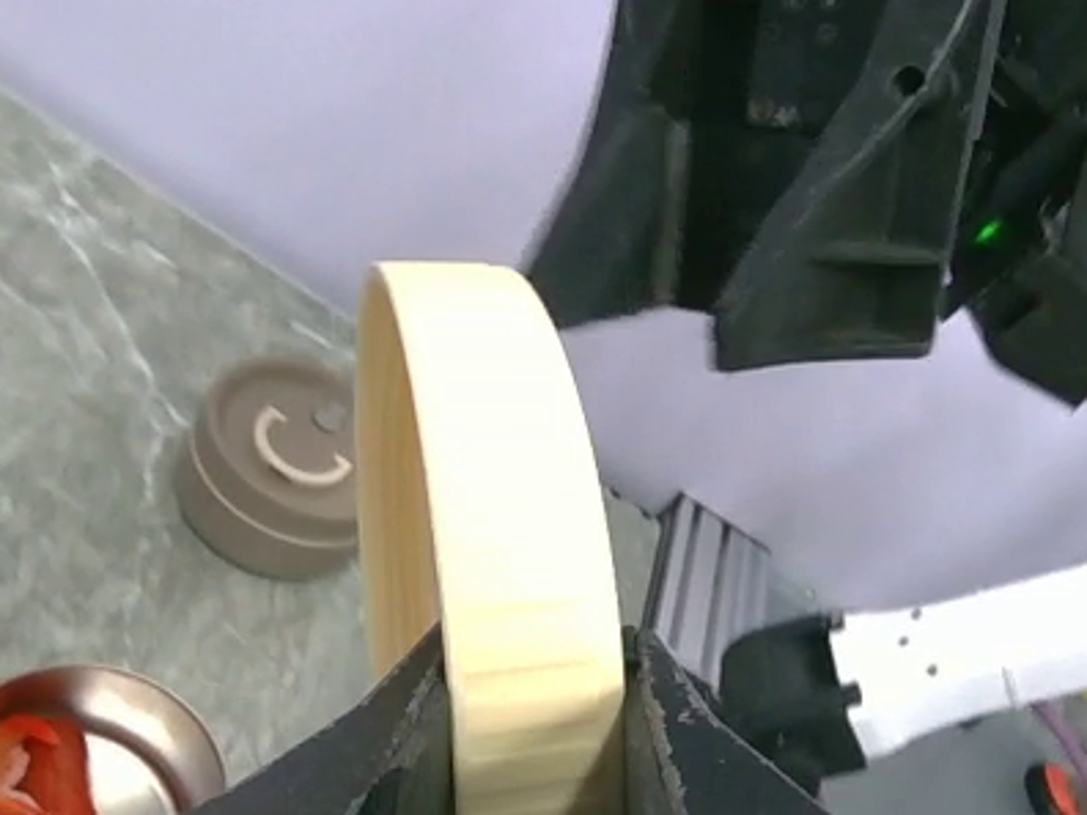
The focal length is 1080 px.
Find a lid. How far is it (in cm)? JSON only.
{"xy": [264, 470], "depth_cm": 55.5}
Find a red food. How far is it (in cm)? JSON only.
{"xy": [23, 766], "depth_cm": 41.9}
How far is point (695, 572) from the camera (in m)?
0.822
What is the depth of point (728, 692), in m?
0.578
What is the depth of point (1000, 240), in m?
0.347
